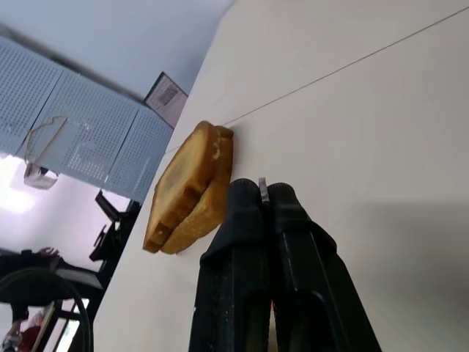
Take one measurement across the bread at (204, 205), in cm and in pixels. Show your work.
Real size: about 12.1 cm
Edges: (185, 249), (232, 146)
Size in pixels = sqrt((232 - 185)^2 + (249 - 146)^2) = 113 px
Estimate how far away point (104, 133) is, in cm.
140.6
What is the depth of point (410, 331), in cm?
9.8
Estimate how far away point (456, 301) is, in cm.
9.1
